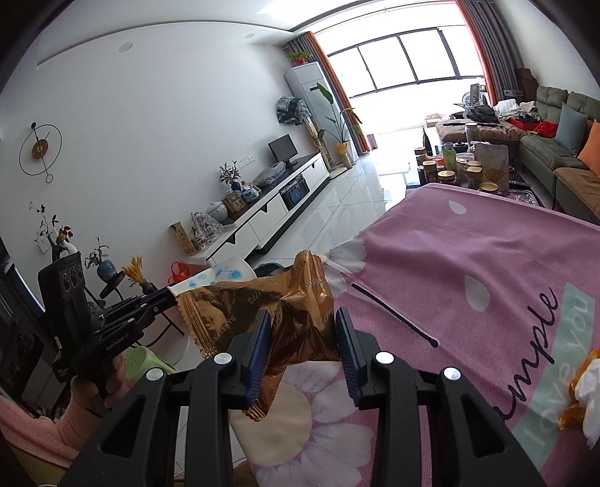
point (176,382) vs point (426,82) farther	point (426,82)
d(point (364,101), point (181,161))	3.86 m
point (364,101) vs point (415,99) farther	point (364,101)
